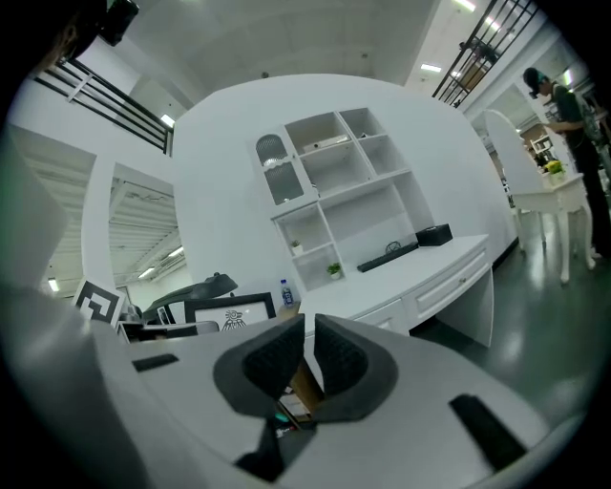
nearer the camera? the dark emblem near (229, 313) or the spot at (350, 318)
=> dark emblem near (229, 313)
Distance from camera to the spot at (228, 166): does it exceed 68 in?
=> nope
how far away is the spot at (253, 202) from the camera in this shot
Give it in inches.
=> 46.2
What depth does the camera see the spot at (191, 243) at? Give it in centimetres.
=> 125.0
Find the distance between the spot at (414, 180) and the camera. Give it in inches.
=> 31.9
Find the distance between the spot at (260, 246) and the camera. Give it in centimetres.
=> 115.2
